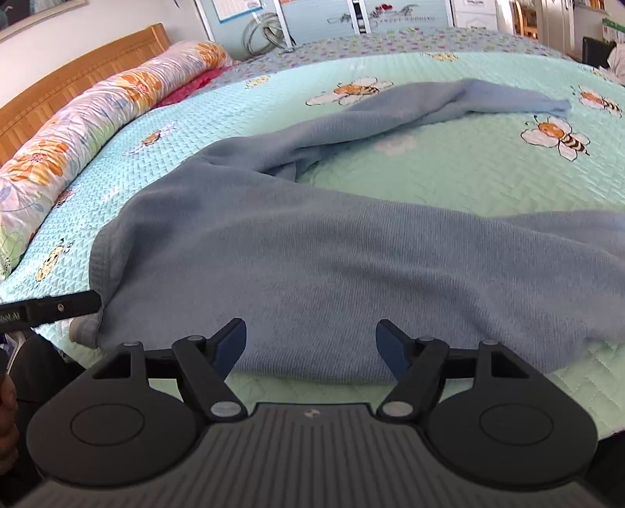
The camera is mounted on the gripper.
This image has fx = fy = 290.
(1) Estimate how far from the lens the blue sweater at (313,258) is.
Solution: 215 mm
(2) Camera-to-long flowery pillow at (98,117) range?
Solution: 705 mm
(3) Of point (95,172) and point (217,37), is the latter farther from the camera? True or false?
Solution: True
(4) Range to point (114,163)?
Solution: 661 mm
(5) Which one is more distant from the lens: point (380,178) or point (460,264)?
Solution: Point (380,178)
